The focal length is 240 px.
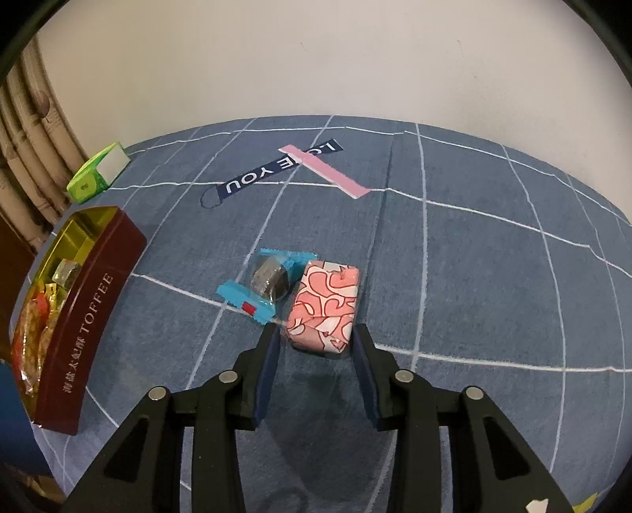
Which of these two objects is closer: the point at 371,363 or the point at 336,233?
the point at 371,363

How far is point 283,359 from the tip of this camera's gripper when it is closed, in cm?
2.5

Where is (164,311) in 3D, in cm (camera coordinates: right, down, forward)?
(-11.7, 3.4, 16.1)

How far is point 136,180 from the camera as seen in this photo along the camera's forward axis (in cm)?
30.3

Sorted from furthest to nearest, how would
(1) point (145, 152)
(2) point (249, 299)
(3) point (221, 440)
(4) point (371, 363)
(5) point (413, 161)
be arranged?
1. (1) point (145, 152)
2. (5) point (413, 161)
3. (2) point (249, 299)
4. (4) point (371, 363)
5. (3) point (221, 440)

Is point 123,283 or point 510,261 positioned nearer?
point 510,261

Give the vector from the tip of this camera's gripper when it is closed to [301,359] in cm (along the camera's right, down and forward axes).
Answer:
(-0.8, 1.5, 0.2)

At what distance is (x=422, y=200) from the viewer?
0.186 metres

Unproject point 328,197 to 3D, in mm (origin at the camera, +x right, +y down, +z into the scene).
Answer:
(11, -59, 199)

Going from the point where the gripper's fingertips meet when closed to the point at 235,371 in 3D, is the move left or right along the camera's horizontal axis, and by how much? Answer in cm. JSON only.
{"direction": "left", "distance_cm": 2.9}

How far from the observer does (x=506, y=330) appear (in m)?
0.118

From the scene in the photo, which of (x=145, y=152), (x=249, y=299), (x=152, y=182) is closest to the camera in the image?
(x=249, y=299)

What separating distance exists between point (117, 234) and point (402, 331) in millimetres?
248

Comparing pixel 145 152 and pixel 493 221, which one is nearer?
pixel 493 221

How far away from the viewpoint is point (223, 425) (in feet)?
0.177

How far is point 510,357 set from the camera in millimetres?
108

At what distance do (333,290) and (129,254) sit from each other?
8.04 inches

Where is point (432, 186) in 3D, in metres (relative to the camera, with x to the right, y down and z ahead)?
(0.107, -0.074, 0.194)

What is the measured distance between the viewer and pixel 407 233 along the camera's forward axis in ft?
0.553

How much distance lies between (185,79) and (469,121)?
1.540ft

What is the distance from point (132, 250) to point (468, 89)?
0.431 m

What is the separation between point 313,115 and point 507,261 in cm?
31.3

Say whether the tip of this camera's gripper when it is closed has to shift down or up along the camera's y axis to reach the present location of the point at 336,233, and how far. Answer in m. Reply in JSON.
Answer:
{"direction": "up", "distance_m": 0.062}

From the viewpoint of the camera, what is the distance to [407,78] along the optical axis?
0.224 meters

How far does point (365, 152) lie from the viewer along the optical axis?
233 mm

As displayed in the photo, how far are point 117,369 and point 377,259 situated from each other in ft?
0.728

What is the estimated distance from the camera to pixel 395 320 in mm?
136
